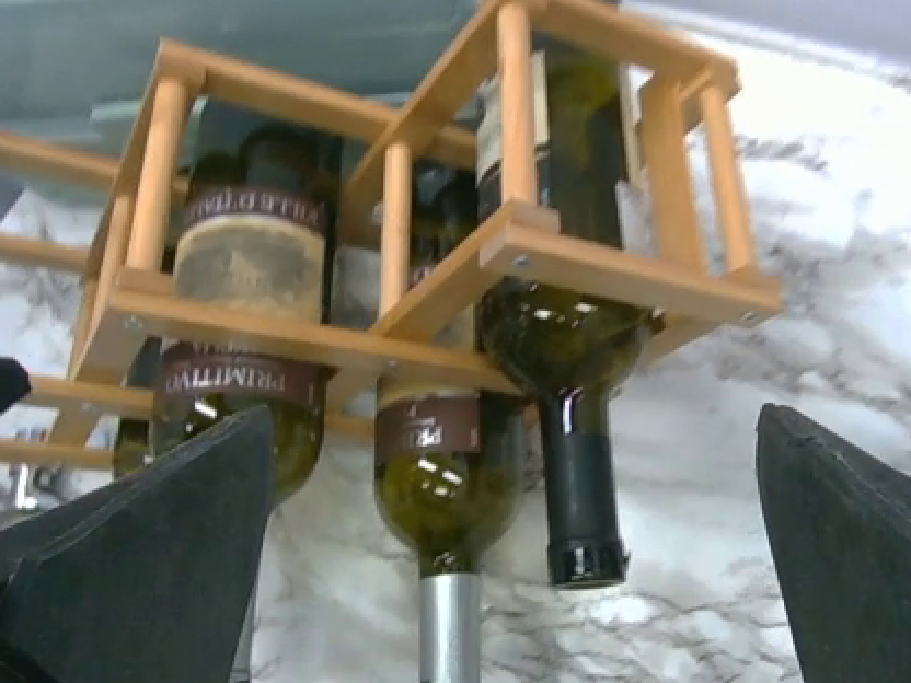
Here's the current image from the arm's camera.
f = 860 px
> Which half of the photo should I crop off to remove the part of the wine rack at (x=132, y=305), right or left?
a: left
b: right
a
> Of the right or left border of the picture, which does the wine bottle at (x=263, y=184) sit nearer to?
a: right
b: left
b
